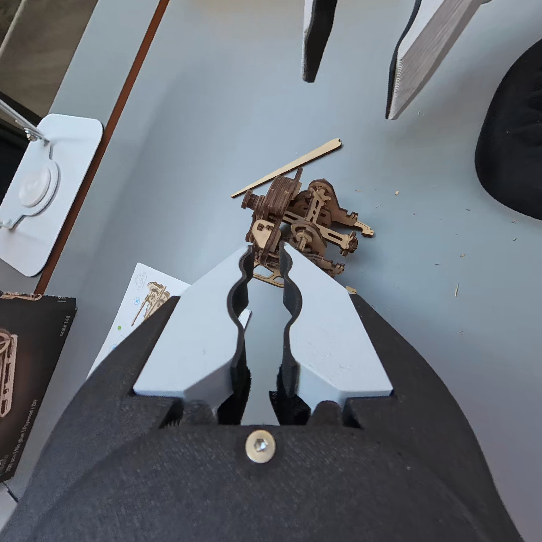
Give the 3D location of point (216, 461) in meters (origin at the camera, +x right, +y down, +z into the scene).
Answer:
(-0.010, 0.036, 0.048)

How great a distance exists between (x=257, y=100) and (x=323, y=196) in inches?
6.25

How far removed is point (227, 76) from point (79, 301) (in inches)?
11.69

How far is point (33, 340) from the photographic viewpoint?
253mm

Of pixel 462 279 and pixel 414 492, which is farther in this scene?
pixel 462 279

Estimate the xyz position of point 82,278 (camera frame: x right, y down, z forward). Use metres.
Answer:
(-0.217, 0.009, 0.292)

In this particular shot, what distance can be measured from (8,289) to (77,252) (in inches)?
5.45

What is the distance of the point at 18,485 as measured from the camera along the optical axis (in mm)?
265

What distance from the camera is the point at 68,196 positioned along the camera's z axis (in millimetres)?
325

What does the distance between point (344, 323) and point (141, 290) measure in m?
0.232

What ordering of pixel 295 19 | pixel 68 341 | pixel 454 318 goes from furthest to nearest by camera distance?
1. pixel 68 341
2. pixel 295 19
3. pixel 454 318

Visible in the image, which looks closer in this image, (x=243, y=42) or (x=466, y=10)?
(x=466, y=10)

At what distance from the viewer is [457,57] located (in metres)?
0.189

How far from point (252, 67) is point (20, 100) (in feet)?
10.456

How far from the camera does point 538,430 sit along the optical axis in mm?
138

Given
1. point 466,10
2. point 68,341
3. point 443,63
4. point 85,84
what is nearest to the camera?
point 466,10

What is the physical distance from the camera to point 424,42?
100mm

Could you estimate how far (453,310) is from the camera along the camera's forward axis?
0.161 metres

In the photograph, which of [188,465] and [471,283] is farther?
[471,283]

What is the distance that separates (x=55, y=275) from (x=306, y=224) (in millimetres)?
331

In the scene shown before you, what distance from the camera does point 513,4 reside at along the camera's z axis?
182 mm

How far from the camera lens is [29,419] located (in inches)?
10.61

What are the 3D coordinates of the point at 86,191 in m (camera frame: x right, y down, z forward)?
(-0.237, -0.102, 0.324)
